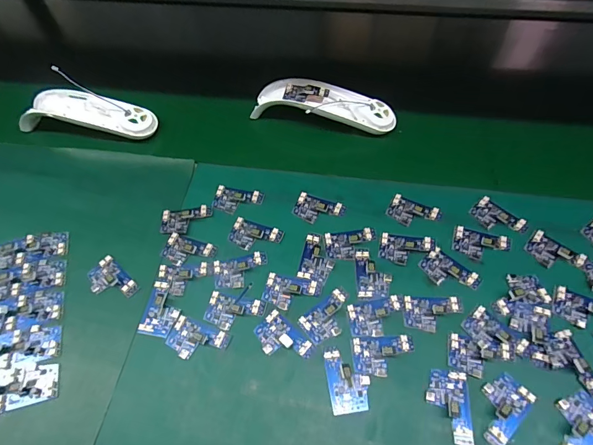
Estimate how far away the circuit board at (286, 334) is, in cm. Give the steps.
Endpoints: (265, 317), (308, 357)
Physical size: about 5.6 cm
Apparent size = sqrt((308 - 265)^2 + (357 - 317)^2) = 59 px
Focal length: about 370 px
Distance from the camera = focal length * physical size / apparent size = 370 * 5.6 / 59 = 35.1 cm
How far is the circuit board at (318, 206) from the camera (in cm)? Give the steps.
Endpoints: (297, 199), (344, 213)
Physical size: about 5.7 cm
Apparent size = sqrt((344 - 297)^2 + (213 - 199)^2) = 49 px
Distance from the camera = focal length * physical size / apparent size = 370 * 5.7 / 49 = 43.0 cm
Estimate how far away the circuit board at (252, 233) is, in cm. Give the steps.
Endpoints: (232, 226), (281, 241)
Physical size: about 5.8 cm
Apparent size = sqrt((281 - 232)^2 + (241 - 226)^2) = 51 px
Distance from the camera = focal length * physical size / apparent size = 370 * 5.8 / 51 = 42.1 cm
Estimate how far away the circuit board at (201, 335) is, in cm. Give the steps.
Endpoints: (172, 327), (225, 347)
Physical size: about 5.5 cm
Apparent size = sqrt((225 - 172)^2 + (347 - 327)^2) = 57 px
Distance from the camera = focal length * physical size / apparent size = 370 * 5.5 / 57 = 35.7 cm
